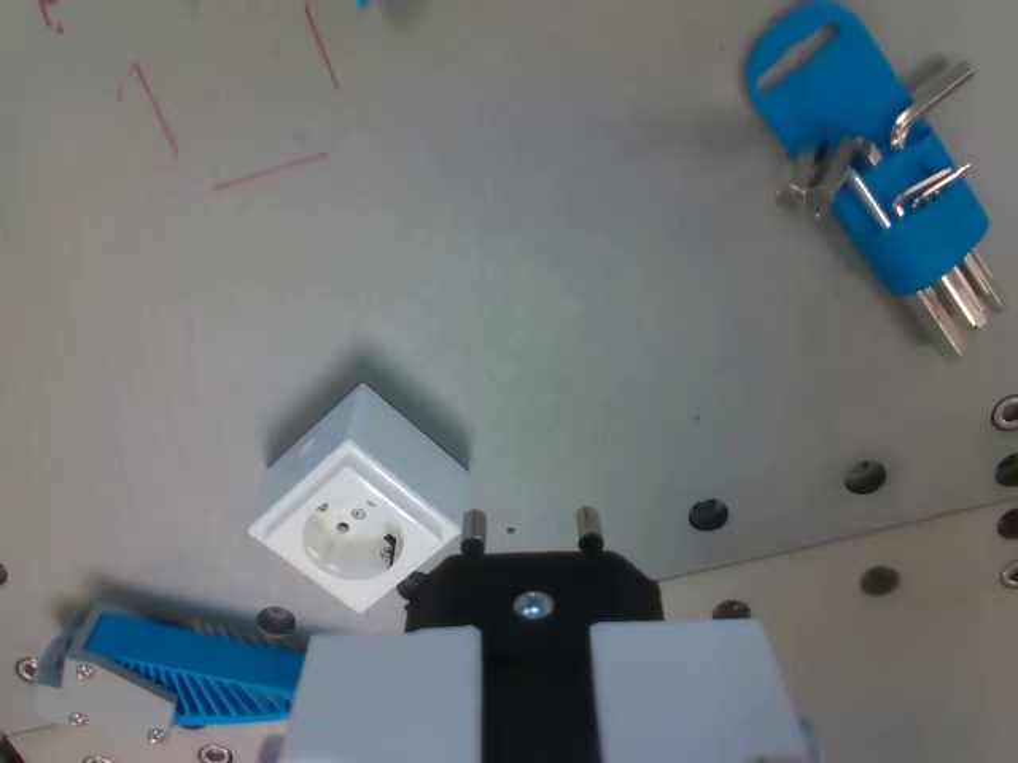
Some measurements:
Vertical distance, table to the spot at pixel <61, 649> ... 3 centimetres
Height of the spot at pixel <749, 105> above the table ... 0 centimetres
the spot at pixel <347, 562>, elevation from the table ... 4 centimetres
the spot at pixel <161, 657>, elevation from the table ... 3 centimetres
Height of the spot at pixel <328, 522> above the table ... 3 centimetres
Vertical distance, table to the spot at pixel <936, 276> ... 2 centimetres
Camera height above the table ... 36 centimetres
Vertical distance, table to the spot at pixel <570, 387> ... 0 centimetres
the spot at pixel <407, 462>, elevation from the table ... 3 centimetres
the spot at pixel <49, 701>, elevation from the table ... 4 centimetres
